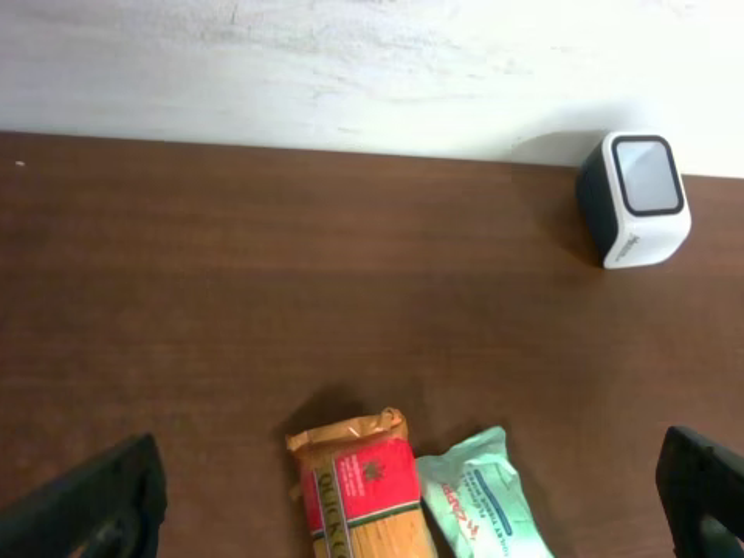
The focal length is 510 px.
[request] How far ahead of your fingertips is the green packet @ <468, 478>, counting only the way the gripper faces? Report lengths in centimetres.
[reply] 19.4 cm ahead.
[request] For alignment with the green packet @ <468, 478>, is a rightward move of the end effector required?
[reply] yes
